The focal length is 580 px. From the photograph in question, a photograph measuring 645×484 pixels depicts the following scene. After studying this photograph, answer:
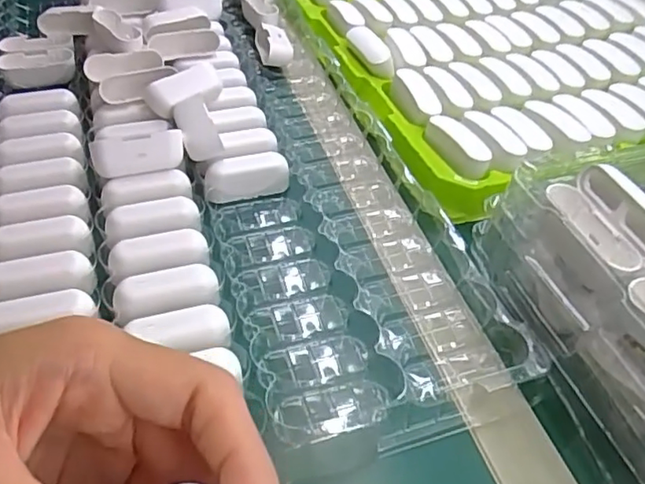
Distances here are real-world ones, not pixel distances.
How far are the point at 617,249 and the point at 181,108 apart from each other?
0.305m

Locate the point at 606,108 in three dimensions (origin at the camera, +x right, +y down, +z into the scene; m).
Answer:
(0.236, -0.114, 0.504)

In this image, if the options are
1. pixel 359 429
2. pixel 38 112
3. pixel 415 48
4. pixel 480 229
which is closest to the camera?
pixel 359 429

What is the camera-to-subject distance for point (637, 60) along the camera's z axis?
1.826 feet

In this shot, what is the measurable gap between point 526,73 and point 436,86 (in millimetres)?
90

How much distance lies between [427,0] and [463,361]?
1.348ft

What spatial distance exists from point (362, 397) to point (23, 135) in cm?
31.4

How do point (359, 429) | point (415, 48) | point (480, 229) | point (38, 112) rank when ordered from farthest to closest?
point (415, 48) > point (38, 112) > point (480, 229) > point (359, 429)

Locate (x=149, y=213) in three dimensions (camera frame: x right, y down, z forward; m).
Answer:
(-0.118, -0.019, 0.382)

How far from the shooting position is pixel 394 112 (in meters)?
0.491

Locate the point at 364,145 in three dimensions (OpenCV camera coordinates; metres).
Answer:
(0.034, -0.081, 0.483)

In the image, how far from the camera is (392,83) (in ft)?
1.678

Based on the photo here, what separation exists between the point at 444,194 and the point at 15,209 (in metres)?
0.307

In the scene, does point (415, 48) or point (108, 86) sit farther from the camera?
point (415, 48)

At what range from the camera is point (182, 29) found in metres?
0.508

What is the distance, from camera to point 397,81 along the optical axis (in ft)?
1.676

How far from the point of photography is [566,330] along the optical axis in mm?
382

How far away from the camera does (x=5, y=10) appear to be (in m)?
0.569

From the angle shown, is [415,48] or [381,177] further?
[415,48]

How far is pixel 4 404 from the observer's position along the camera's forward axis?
15.1 centimetres

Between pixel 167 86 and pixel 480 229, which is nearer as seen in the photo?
pixel 480 229

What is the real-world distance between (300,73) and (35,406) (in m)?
0.462

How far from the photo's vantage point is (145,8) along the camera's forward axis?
21.24 inches
